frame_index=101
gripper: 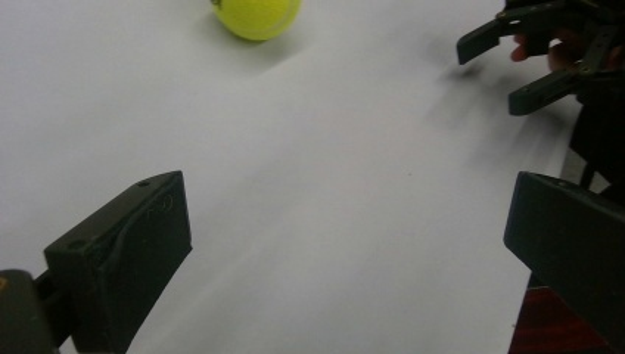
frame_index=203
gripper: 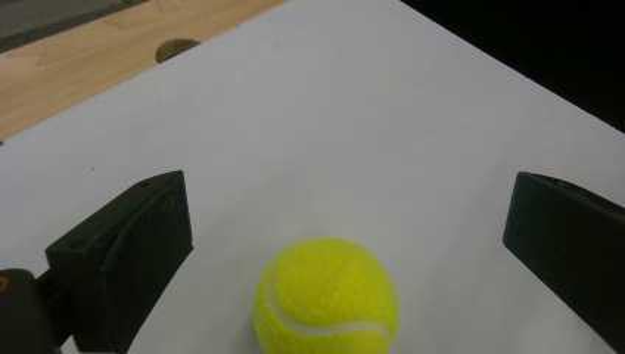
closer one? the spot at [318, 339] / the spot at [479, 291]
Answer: the spot at [318, 339]
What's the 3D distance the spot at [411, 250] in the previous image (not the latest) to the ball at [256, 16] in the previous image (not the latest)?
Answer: 18.8 cm
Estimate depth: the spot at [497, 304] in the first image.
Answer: 21.4 cm
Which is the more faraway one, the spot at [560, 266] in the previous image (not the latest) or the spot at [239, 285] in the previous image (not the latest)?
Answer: the spot at [239, 285] in the previous image (not the latest)
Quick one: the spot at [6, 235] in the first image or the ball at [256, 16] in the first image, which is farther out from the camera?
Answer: the ball at [256, 16] in the first image
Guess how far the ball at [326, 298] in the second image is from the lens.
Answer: 12.3 cm
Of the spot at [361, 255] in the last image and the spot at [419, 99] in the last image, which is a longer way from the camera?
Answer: the spot at [419, 99] in the last image
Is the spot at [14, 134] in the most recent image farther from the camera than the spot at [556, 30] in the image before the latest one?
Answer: no
